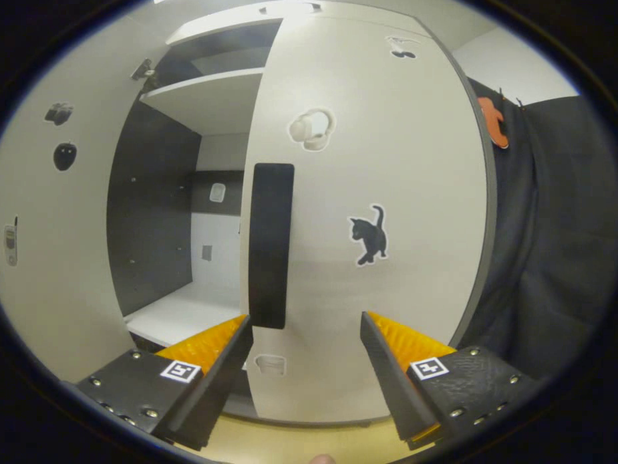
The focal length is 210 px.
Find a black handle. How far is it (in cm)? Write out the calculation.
Pixel: (272, 174)
Edges: (249, 244), (288, 246)
Apparent size = √((288 - 249)² + (246 - 244)²) = 39 px
Actual size ≈ 2.8 cm
Distance = focal length × actual size / apparent size = 210 × 2.8 / 39 = 15.1 cm
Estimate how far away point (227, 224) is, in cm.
49.4
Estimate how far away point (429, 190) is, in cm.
17.2
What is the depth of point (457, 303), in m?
0.179
